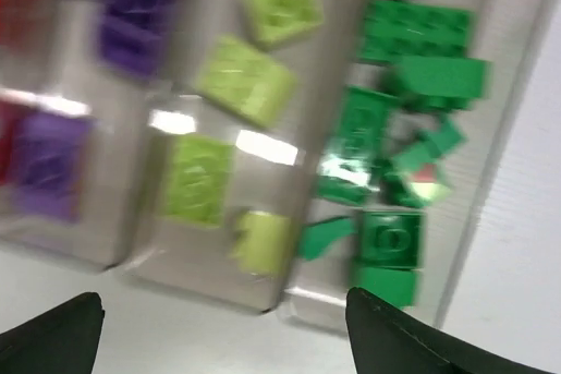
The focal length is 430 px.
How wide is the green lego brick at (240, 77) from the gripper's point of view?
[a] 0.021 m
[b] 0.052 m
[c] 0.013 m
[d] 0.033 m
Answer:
[d]
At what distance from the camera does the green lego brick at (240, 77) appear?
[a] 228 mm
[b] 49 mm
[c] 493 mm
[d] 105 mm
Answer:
[a]
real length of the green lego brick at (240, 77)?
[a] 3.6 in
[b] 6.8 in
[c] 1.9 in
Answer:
[c]
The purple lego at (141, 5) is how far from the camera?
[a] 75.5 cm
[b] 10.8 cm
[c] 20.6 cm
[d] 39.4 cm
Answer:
[c]
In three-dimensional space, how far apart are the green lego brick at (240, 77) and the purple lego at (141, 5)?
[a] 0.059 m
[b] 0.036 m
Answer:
[a]
